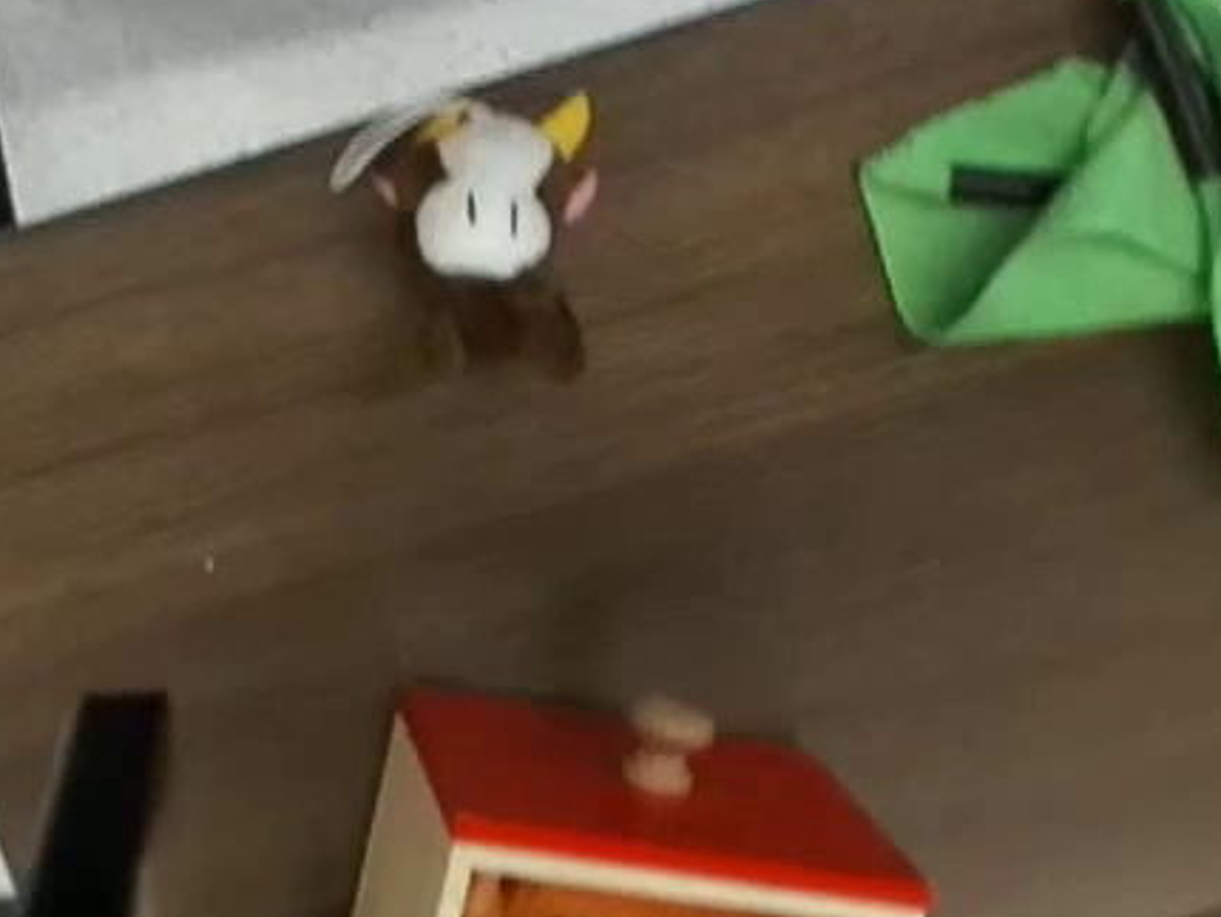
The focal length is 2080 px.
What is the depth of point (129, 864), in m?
0.128
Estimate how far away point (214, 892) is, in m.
0.572
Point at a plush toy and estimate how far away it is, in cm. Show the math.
Position in the image: (475, 177)
Endpoints: (462, 97), (468, 367)
Size in the image = √((468 − 462)² + (367 − 97)²) = 270 px
True size ≈ 6.7 cm
Depth = focal length × true size ÷ size in the image = 2080 × 6.7 ÷ 270 = 51.6 cm
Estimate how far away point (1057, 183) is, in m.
0.524
